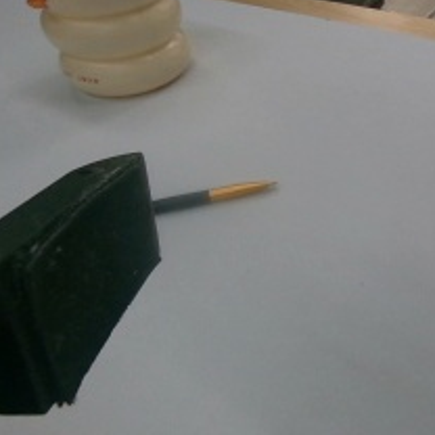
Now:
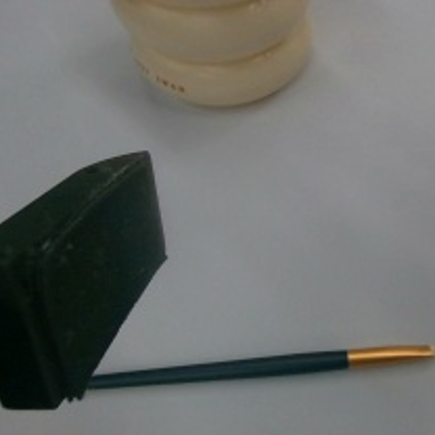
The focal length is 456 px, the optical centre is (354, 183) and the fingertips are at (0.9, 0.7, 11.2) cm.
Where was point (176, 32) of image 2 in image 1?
[87, 35]
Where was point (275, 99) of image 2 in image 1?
[166, 90]
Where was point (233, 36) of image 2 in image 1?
[125, 36]
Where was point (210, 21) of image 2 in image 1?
[108, 26]
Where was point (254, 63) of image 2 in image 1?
[145, 59]
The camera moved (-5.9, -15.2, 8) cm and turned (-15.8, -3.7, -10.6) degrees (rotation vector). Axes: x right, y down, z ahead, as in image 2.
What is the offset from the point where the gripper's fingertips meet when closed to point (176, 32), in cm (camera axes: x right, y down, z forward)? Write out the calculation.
Same point in image 1: (87, 35)
Lens distortion: small
With the camera's turn undone = (87, 35) rotated by (15.8, 3.7, 10.6) degrees = (135, -166)
Parallax in y = -166 - 32 = -198 px
Pixels from centre = -166 - 183 = -349 px
Depth = (focal length · move down - pixels from centre · move ahead) / parallax = (456 · (-15.2) - (-349) · 8) / (-198) = (-6931.2 - (-2792)) / (-198) = -4139.2 / (-198) = 20.9 cm
Right of the camera = (x - centre x) · depth / focal length = (176 - 354) · 20.9 / 456 = -8.2 cm
Down from the camera = (y - centre y) · depth / focal length = (32 - 183) · 20.9 / 456 = -6.9 cm
From the fingertips = (right, down, depth) - fingertips = (-8.2, -6.9, 20.9) - (0.9, 0.7, 11.2) = (-9.1, -7.6, 9.7) cm
Between the fingers? no
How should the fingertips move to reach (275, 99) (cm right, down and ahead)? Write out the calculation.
Same point in image 1: (166, 90)
Lens distortion: small
With the camera's turn undone = (166, 90) rotated by (15.8, 3.7, 10.6) degrees = (215, -83)
Parallax in y = -83 - 99 = -182 px
Pixels from centre = -83 - 183 = -266 px
Depth = (focal length · move down - pixels from centre · move ahead) / parallax = (456 · (-15.2) - (-266) · 8) / (-182) = (-6931.2 - (-2128)) / (-182) = -4803.2 / (-182) = 26.4 cm
Right of the camera = (x - centre x) · depth / focal length = (275 - 354) · 26.4 / 456 = -4.6 cm
Down from the camera = (y - centre y) · depth / focal length = (99 - 183) · 26.4 / 456 = -4.9 cm
From the fingertips = (right, down, depth) - fingertips = (-4.6, -4.9, 26.4) - (0.9, 0.7, 11.2) = (-5.5, -5.6, 15.2) cm
Between the fingers? no
